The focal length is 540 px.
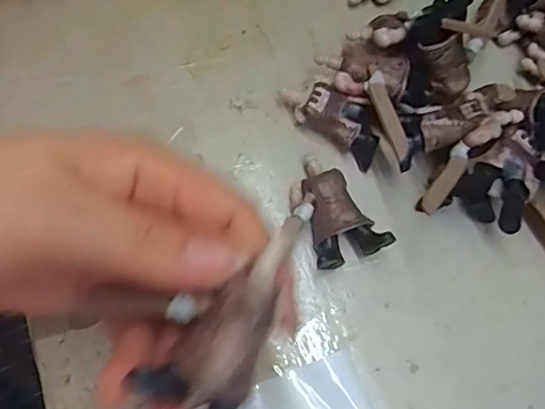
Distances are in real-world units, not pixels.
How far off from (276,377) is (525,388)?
0.378 feet

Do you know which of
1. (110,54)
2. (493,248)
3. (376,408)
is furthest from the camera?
(110,54)

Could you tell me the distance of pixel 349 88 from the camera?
0.890 ft

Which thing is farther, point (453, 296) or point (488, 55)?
point (488, 55)

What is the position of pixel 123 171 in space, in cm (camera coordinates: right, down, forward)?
(-4.6, -1.0, 16.5)

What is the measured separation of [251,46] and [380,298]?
0.159 metres

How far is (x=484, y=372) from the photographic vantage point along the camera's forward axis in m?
0.250

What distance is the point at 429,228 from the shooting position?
0.894ft

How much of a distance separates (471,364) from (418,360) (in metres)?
0.025

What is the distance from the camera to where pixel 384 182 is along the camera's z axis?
28.2 cm

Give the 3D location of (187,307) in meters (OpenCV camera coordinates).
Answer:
(-0.026, 0.031, 0.162)

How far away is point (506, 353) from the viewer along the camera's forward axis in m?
0.253

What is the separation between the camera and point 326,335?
0.842 feet

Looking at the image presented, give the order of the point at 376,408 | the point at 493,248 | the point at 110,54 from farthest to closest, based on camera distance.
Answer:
the point at 110,54 > the point at 493,248 > the point at 376,408

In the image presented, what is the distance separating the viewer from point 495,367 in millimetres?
251

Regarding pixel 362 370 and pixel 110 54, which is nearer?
pixel 362 370

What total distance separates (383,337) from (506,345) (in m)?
0.058

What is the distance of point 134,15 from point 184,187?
7.60 inches

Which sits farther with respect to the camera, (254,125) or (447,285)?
(254,125)

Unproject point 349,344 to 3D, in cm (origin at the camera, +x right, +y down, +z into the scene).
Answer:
(3.6, 6.7, 25.5)

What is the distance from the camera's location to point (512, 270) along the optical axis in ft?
0.881

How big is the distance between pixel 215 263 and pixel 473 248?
0.532 feet

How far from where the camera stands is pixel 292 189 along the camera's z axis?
272mm
